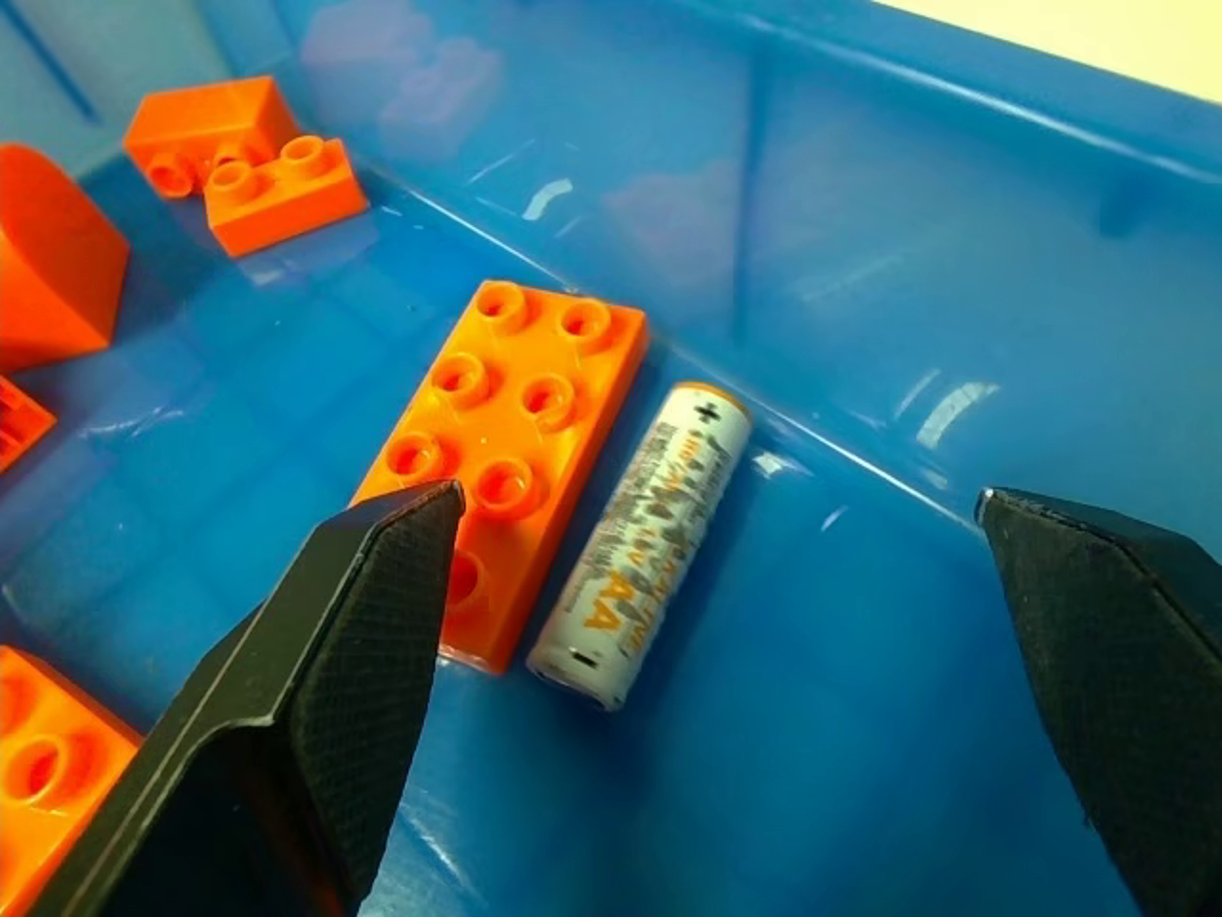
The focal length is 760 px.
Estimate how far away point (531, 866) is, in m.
0.093
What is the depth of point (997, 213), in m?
0.080
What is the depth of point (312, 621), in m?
0.063
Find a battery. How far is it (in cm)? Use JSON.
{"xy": [604, 621], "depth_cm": 9.8}
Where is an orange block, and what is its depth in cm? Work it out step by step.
Pixel: (510, 415)
Edges: (401, 420), (576, 498)
Size in the image = sqrt((576 - 401)^2 + (498 - 420)^2) = 192 px
Real size ≈ 3.1 cm
Distance = focal length * real size / size in the image = 760 * 3.1 / 192 = 12.3 cm
